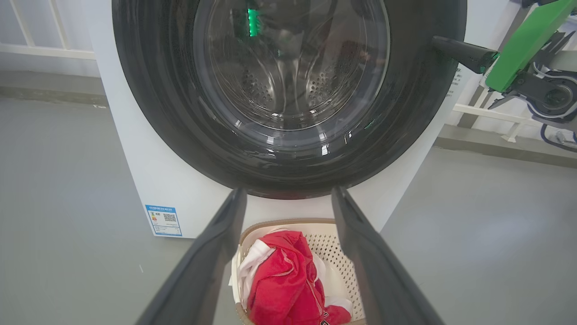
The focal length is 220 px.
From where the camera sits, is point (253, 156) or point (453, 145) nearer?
point (253, 156)

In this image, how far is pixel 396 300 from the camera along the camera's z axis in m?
0.056

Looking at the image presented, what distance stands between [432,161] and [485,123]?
77.6 centimetres

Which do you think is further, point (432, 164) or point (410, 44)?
point (432, 164)

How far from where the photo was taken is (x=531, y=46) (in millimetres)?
194

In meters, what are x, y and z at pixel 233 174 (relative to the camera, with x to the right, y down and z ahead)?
(-0.110, 0.000, 0.427)

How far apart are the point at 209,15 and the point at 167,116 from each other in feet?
0.556

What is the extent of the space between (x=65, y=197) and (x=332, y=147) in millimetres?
861

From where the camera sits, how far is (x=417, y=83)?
336 mm

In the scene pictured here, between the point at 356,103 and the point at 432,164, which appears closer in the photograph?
the point at 356,103

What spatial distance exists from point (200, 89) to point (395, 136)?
0.347m

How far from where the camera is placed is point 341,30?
13.01 inches

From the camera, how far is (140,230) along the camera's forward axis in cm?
62.9

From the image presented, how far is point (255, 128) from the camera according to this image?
437 mm

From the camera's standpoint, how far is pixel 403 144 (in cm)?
39.1

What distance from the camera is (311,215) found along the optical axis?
0.558 metres

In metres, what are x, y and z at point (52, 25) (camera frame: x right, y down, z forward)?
(-1.292, -0.816, 1.085)
